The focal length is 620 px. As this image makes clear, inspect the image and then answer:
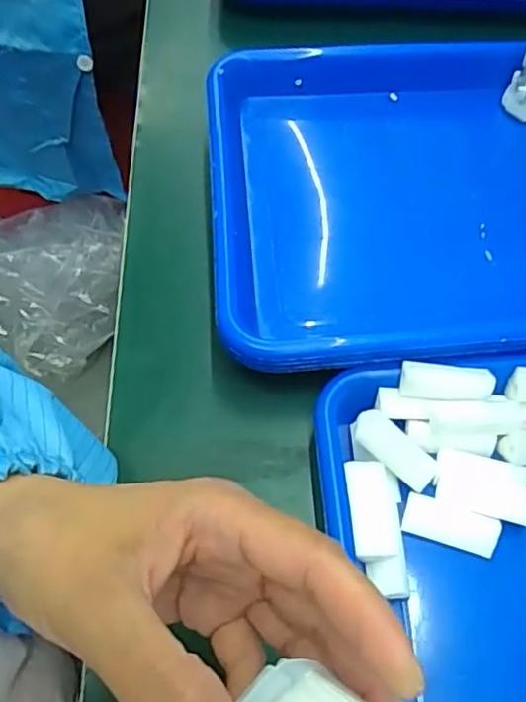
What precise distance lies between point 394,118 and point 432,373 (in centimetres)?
23.3

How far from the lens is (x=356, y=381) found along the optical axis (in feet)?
1.071

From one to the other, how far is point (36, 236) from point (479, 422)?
3.251 feet

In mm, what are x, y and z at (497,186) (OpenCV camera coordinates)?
(159, -108, 407)

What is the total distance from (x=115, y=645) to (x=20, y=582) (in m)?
0.039

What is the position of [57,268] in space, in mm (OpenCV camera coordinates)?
(-331, -132, 1074)

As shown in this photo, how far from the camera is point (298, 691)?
159mm

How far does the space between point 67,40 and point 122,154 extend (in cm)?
22.5

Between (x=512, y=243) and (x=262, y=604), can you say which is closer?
(x=262, y=604)

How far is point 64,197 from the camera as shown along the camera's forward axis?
1.159 metres

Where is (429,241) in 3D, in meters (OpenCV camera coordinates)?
(0.111, -0.069, 0.398)

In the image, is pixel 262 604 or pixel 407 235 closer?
pixel 262 604

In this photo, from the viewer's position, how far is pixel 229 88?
0.447 meters

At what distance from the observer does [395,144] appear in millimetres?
451

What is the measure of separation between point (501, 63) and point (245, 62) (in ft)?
0.597

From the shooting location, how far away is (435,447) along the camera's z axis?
313 mm

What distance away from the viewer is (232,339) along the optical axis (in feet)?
1.069

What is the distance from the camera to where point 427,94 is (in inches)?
18.05

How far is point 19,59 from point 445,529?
34.35 inches

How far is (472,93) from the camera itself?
0.458m
